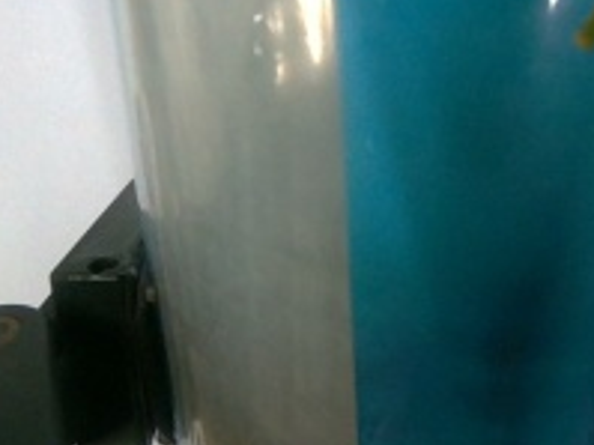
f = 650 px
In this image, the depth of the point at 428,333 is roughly 6 centimetres.
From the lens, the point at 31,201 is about 16 centimetres away.
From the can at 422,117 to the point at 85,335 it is 4 centimetres.
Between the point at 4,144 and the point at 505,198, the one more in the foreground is the point at 505,198.
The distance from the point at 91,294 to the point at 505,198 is 4 centimetres.
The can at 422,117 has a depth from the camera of 5 centimetres.
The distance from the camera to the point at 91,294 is 7 centimetres.
